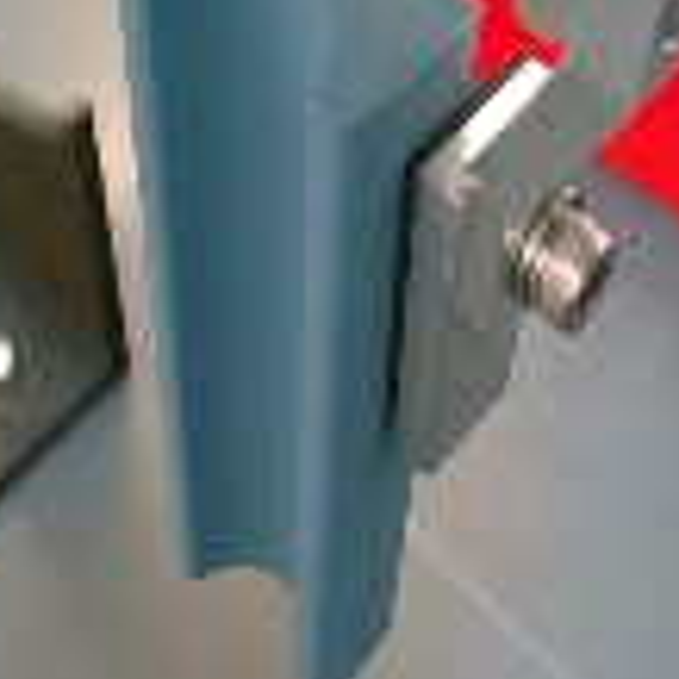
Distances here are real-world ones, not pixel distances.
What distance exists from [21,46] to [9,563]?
182 millimetres

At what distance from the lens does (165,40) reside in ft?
0.41

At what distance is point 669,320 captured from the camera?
0.32 m

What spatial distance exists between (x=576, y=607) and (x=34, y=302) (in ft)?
0.58

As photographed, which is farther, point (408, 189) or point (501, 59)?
point (501, 59)

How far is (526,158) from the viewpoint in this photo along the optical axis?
11.2 cm

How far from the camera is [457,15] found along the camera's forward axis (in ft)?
0.37

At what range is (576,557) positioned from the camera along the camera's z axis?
272 millimetres

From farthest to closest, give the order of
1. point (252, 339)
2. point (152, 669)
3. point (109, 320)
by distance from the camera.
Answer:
1. point (109, 320)
2. point (152, 669)
3. point (252, 339)

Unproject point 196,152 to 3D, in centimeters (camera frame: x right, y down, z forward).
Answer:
(-2.0, -1.9, 13.4)

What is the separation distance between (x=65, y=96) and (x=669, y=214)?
8.68 inches

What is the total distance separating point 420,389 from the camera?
0.423 ft

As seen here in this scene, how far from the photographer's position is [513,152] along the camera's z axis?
112 mm

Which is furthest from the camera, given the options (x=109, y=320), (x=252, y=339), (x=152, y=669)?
(x=109, y=320)

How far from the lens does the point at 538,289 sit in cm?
11.3

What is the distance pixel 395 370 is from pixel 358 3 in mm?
37

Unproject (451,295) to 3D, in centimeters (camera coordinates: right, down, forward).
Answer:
(1.3, -0.4, 11.8)

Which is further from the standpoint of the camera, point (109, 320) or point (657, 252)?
point (657, 252)

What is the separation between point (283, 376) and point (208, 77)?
40 millimetres

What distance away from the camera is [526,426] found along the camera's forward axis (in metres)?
0.29

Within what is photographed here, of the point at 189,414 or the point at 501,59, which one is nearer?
the point at 189,414

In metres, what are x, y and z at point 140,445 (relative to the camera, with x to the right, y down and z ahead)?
(-0.059, 0.024, 0.286)
